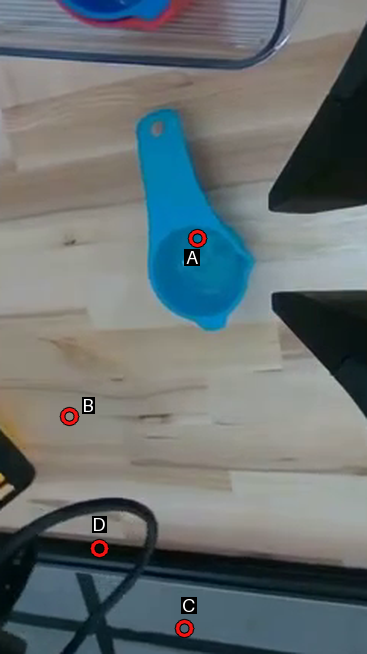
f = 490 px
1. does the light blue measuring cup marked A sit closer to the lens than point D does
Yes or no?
yes
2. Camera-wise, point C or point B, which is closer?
Point B is closer.
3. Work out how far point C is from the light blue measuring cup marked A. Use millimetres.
It comes to 1921 millimeters.
